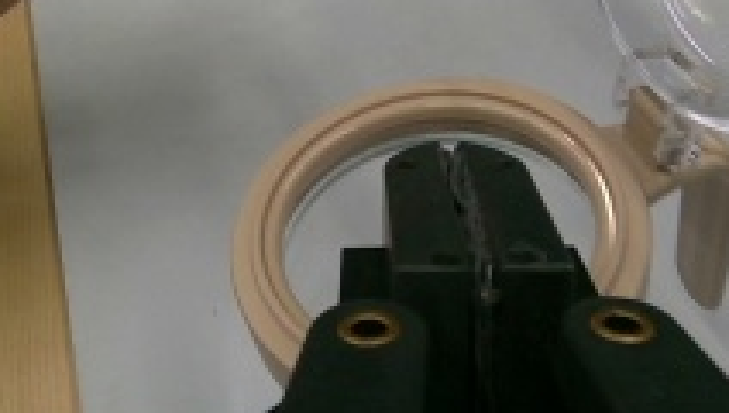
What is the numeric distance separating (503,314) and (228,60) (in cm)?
27.5

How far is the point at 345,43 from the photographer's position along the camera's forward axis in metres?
0.326

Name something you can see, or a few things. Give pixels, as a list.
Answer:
- ring (290,204)

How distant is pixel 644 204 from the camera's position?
0.137 meters

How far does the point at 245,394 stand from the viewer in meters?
0.229

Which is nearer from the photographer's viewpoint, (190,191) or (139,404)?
(139,404)

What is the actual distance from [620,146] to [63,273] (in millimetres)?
202

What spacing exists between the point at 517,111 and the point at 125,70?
23.1 centimetres

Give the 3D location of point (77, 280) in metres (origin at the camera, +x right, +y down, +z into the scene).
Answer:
(-0.100, 0.025, 0.266)

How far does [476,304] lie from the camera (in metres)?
0.078

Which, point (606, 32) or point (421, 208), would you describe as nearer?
point (421, 208)

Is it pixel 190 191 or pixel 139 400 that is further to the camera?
pixel 190 191

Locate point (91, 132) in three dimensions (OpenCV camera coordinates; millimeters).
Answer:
(-114, -31, 313)

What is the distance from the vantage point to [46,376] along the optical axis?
0.260 meters

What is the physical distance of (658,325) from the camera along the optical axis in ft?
0.227

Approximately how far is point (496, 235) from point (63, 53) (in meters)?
0.321

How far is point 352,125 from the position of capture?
16.2cm

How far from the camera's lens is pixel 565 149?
0.486ft
